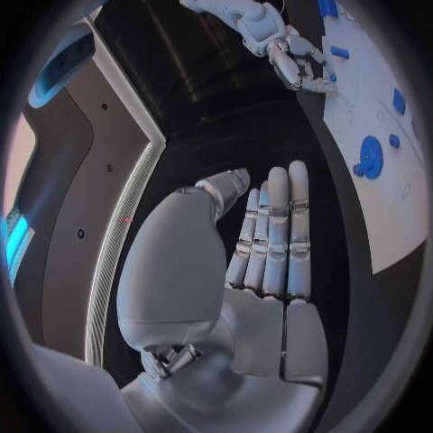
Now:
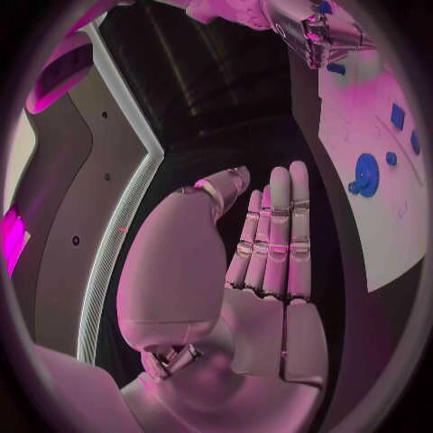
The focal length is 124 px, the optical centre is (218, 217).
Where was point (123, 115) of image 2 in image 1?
[122, 106]
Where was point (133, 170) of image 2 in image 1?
[135, 160]
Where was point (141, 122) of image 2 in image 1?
[141, 111]
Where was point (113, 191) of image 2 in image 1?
[115, 182]
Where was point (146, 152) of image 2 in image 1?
[147, 140]
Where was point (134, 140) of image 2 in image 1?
[135, 130]
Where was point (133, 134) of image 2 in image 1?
[133, 124]
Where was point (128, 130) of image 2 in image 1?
[128, 120]
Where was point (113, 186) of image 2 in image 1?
[115, 177]
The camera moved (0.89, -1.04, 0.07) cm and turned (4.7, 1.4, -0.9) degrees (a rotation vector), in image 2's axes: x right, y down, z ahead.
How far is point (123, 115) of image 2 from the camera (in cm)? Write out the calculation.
Same point in image 1: (122, 106)
Lens distortion: too large to triangulate
Estimated depth ≈ 137.5 cm
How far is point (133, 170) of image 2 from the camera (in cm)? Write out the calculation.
Same point in image 1: (135, 160)
Lens distortion: too large to triangulate
Estimated depth ≈ 168.9 cm
